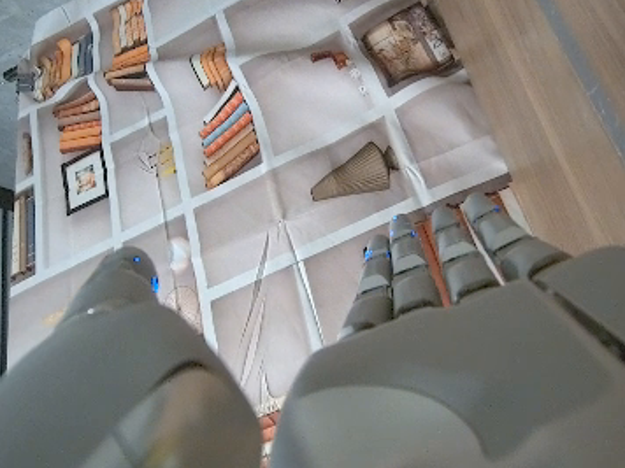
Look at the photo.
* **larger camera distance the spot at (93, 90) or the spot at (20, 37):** the spot at (20, 37)
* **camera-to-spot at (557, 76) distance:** 273 mm
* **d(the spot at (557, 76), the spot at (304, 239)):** 380 mm
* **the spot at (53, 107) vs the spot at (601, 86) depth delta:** 659 mm
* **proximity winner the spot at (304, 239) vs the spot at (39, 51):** the spot at (304, 239)
